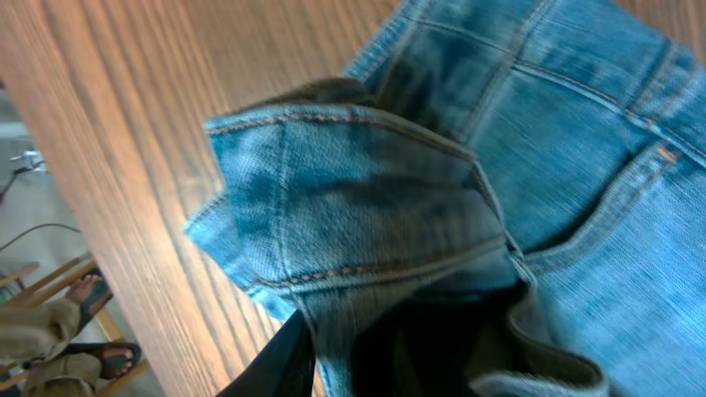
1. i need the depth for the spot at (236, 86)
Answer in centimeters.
approximately 17.6 centimeters
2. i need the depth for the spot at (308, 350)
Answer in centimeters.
approximately 8.4 centimeters
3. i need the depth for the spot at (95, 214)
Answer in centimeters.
approximately 22.7 centimeters
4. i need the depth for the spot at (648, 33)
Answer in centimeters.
approximately 12.3 centimeters
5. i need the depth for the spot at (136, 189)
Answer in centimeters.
approximately 21.1 centimeters
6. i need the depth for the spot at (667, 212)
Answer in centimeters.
approximately 13.4 centimeters
